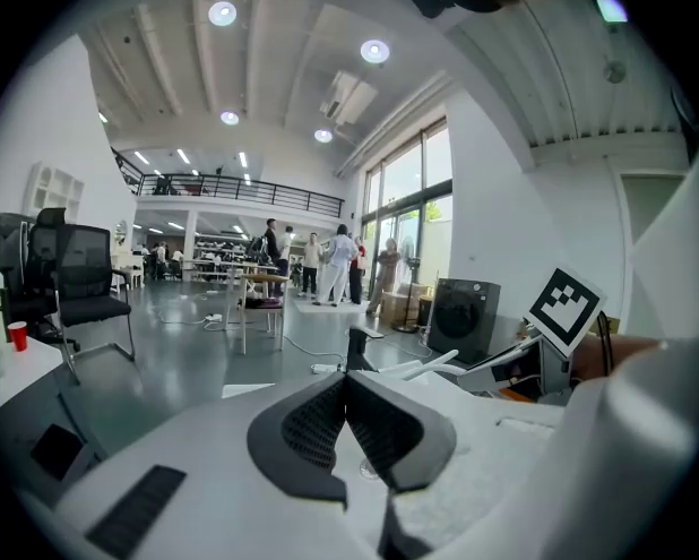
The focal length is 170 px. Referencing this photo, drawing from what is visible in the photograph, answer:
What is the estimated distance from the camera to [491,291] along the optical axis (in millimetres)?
1391

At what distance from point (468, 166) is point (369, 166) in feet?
11.204

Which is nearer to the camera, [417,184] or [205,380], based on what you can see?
[205,380]

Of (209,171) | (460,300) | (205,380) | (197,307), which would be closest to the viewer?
(205,380)

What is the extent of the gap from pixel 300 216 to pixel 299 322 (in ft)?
13.284

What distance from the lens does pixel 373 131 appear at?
359.6 cm

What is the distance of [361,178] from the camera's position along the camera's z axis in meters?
4.927

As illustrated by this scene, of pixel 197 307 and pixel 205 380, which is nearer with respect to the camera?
pixel 205 380

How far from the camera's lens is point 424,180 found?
308.3 cm

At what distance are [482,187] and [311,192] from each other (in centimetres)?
486.3

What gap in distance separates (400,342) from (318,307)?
1766mm

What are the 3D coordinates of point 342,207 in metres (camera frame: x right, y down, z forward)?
(-0.252, -2.533, 5.758)

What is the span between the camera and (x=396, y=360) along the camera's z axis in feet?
5.028

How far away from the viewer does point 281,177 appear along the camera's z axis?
4.900 meters

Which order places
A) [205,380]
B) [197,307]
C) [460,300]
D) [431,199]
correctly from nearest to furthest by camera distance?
[205,380] < [460,300] < [197,307] < [431,199]

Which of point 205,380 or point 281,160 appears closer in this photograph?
point 205,380

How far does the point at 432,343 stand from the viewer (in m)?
1.825

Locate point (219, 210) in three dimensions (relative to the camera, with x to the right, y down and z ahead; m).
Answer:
(-3.919, -2.129, 4.311)

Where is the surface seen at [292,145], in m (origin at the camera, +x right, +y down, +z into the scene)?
(-1.902, -4.556, 4.809)

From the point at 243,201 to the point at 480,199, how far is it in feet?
18.912

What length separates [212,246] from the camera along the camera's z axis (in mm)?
4473

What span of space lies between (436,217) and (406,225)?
75.5cm

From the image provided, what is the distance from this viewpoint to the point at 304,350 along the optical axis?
4.939 feet
